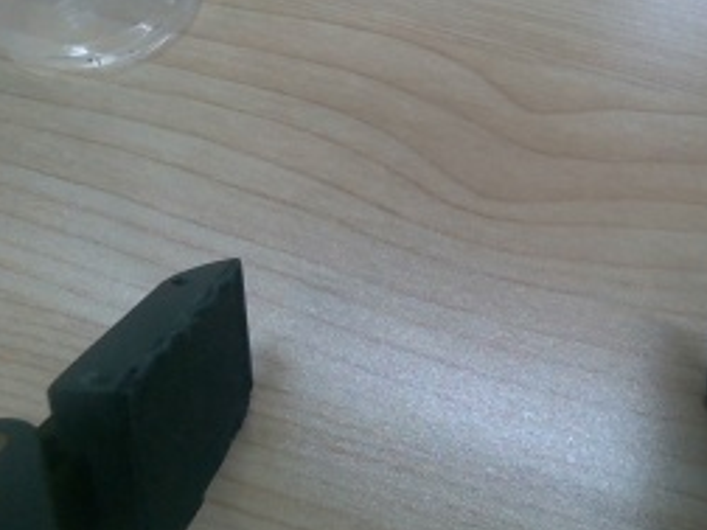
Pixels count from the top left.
What's the distance from my viewpoint to point (x=349, y=464)?
A. 4.6 centimeters
B. 10.0 centimeters
B
How far back from the lens is point (x=394, y=279)?
A. 19.7 centimeters
B. 11.5 centimeters
B
Depth of point (x=265, y=427) from the viewer?
A. 4.0 centimeters
B. 2.5 centimeters
C. 10.5 centimeters
D. 6.5 centimeters
C
For this photo, is point (x=321, y=220) or point (x=324, y=23) closer to the camera?
A. point (x=324, y=23)
B. point (x=321, y=220)
B
How much is the distance from point (x=349, y=464) to point (x=660, y=71)?
A. 5.9 centimeters
B. 10.9 centimeters
B
I'd like the distance from the camera to point (x=660, y=71).
A. 52.2 centimeters
B. 13.1 centimeters
C. 6.6 centimeters
D. 26.1 centimeters
B
Compute the depth of point (x=705, y=427) in camera coordinates.
A. 20.9 centimeters
B. 9.6 centimeters
B
